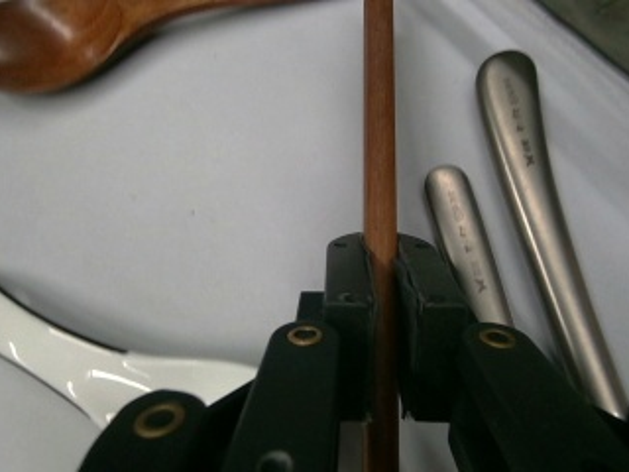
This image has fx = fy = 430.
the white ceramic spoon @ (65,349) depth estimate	11.7 cm.
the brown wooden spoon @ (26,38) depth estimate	15.4 cm.
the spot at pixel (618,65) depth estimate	12.2 cm.
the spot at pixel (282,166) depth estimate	13.6 cm.
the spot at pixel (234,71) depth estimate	15.0 cm.
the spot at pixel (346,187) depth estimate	12.9 cm.
